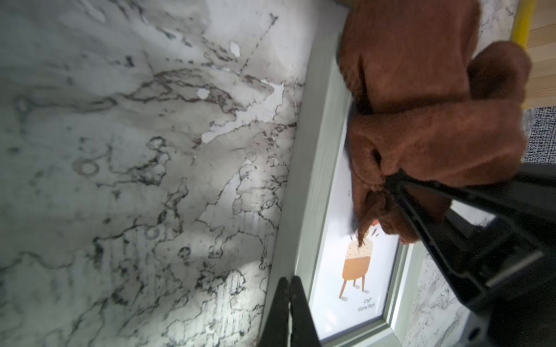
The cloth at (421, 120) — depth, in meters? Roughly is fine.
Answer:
Depth: 0.07m.
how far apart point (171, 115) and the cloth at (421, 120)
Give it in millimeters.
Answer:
Close to 96mm.
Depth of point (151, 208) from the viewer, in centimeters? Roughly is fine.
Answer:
8cm or so.
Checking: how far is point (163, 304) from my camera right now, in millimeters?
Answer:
84mm.
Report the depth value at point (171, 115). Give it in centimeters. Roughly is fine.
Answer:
I'd estimate 7cm.
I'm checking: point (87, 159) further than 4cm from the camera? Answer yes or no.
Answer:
Yes.
